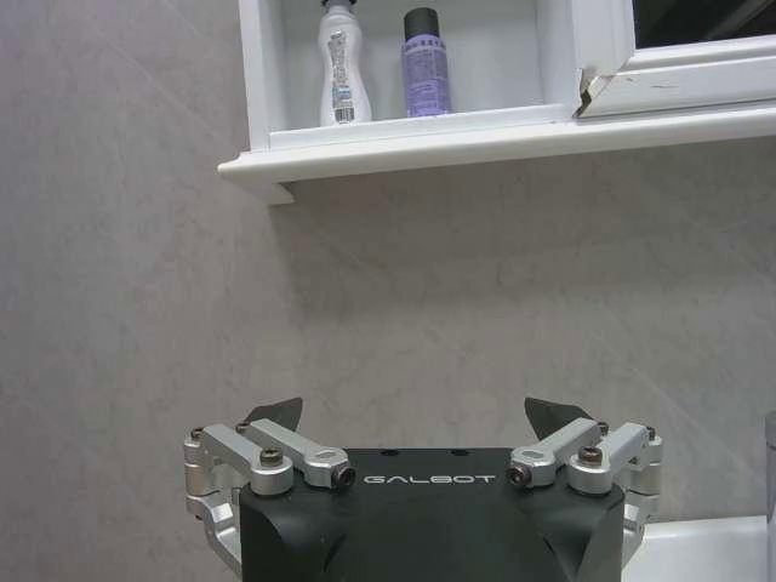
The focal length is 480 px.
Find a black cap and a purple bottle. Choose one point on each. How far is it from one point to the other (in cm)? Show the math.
Black cap: at (421, 21), depth ~ 45.3 cm
Purple bottle: at (424, 53), depth ~ 44.9 cm
Offset across the image ~ 3.4 cm
Depth offset = 45.3 - 44.9 = 0.4 cm
Distance = sqrt(offset across the image**2 + depth offset**2) = sqrt(3.4**2 + 0.4**2) = 3.4 cm
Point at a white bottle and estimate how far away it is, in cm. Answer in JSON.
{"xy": [346, 102], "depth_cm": 44.6}
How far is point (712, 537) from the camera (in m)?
0.469
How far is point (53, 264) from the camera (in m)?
0.535
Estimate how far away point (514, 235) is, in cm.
50.2
